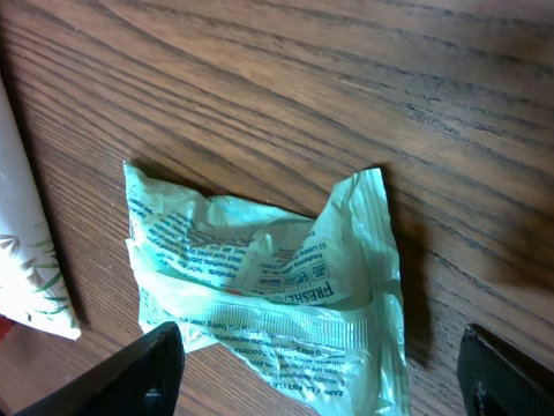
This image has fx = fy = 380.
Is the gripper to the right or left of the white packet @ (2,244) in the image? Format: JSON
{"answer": "right"}
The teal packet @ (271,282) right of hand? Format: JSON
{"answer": false}
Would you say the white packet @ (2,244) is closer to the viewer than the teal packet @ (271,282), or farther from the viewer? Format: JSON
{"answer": "farther"}
